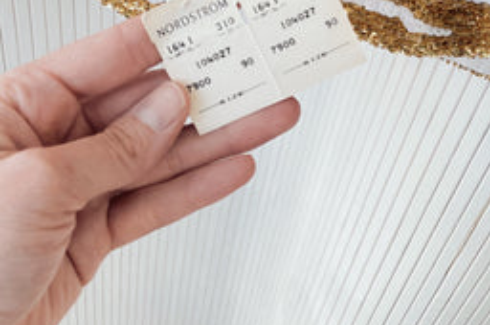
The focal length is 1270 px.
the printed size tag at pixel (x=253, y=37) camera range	17 inches
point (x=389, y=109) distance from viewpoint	22 inches
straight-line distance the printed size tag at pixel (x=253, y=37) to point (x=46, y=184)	4 inches
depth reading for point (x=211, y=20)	17 inches
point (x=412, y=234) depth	24 inches
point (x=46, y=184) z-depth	17 inches
